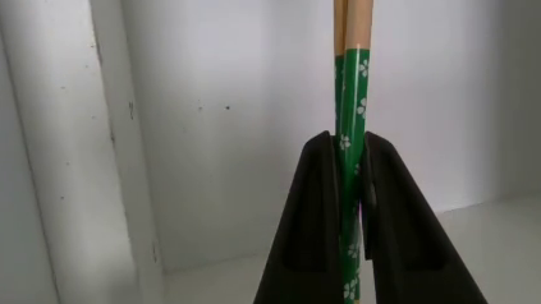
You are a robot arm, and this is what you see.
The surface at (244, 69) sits 232 mm from the camera.
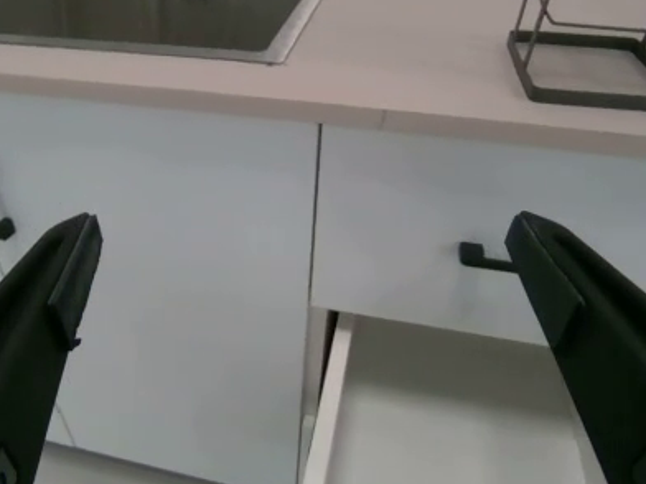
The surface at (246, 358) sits 638 mm from the camera.
